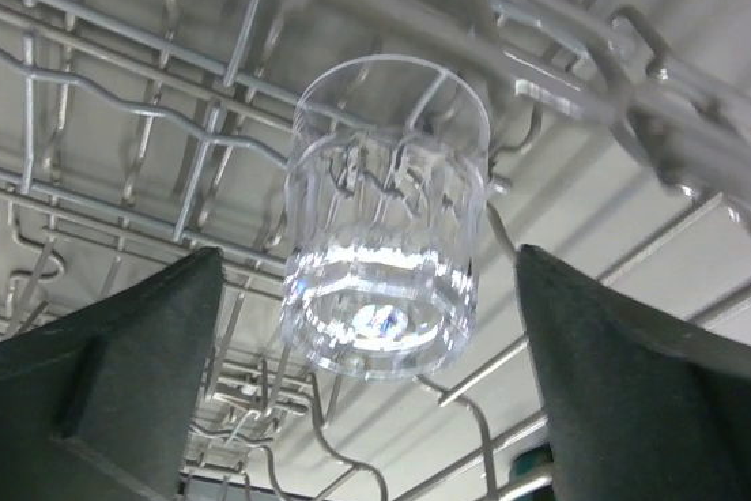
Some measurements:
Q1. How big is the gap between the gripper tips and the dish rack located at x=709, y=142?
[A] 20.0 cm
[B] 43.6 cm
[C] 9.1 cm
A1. [C]

